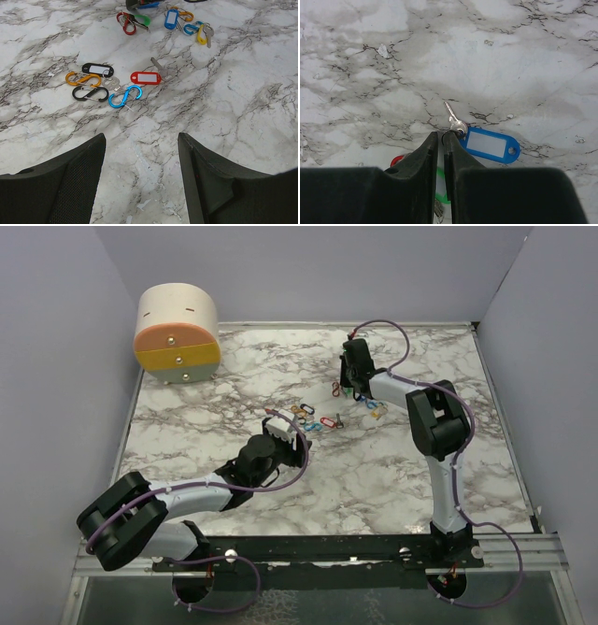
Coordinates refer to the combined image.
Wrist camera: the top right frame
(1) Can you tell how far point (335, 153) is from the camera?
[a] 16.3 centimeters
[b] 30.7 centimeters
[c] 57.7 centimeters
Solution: a
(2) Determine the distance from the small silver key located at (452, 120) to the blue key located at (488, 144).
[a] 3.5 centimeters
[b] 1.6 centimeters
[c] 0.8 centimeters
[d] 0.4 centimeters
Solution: a
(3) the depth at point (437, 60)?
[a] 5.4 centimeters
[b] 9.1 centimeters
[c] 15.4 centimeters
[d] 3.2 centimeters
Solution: c
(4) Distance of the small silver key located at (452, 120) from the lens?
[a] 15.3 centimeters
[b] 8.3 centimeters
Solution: a
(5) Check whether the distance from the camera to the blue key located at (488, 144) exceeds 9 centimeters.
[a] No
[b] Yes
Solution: b
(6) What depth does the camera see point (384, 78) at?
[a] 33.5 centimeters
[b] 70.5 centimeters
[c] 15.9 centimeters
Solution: c
